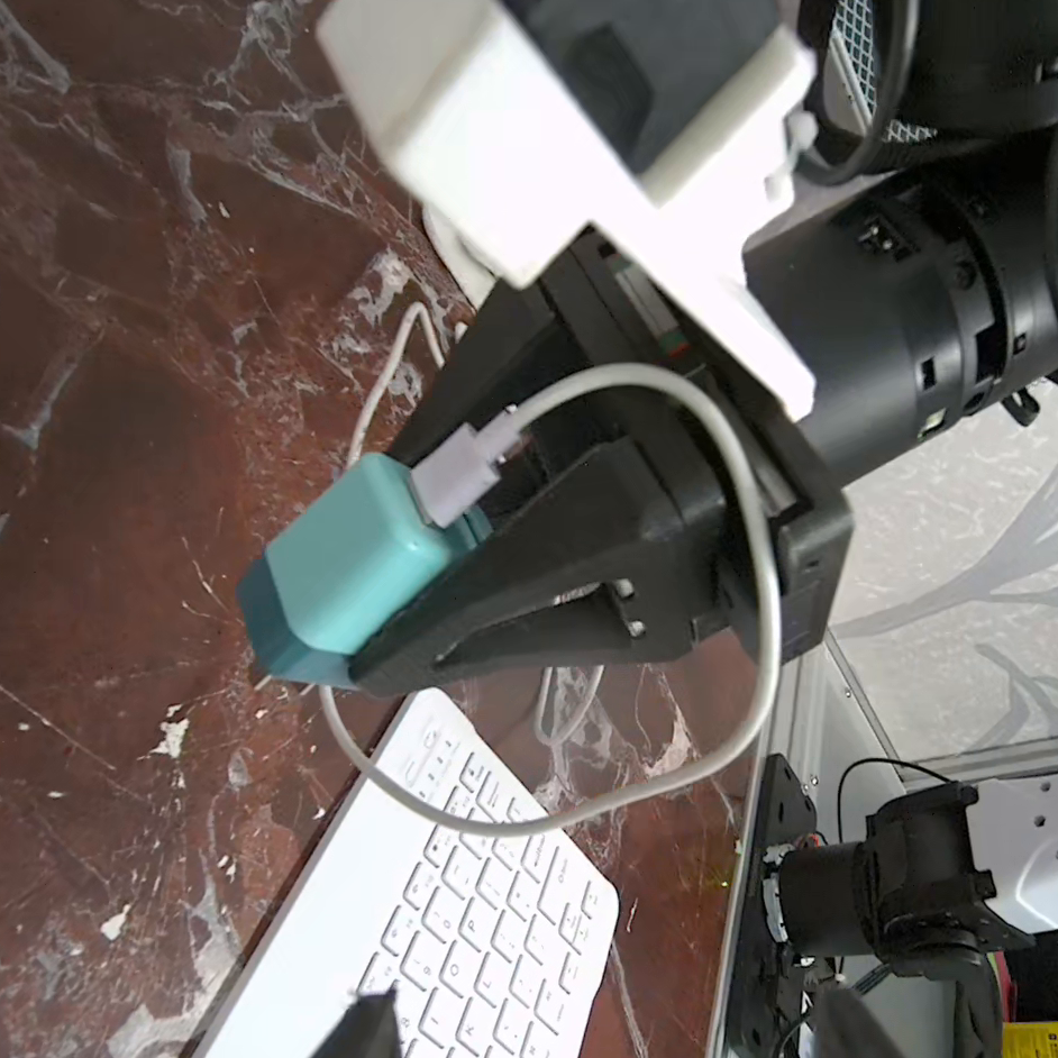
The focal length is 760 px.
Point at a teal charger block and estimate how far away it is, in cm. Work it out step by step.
Pixel: (354, 559)
Edge pixels: (263, 666), (415, 499)
Apparent size = √((415 − 263)² + (666 − 499)²) = 226 px
Real size ≈ 4.7 cm
Distance from the camera = focal length × real size ÷ apparent size = 760 × 4.7 ÷ 226 = 15.8 cm
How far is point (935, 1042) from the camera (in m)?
0.677
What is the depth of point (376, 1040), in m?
0.086
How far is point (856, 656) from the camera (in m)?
0.772
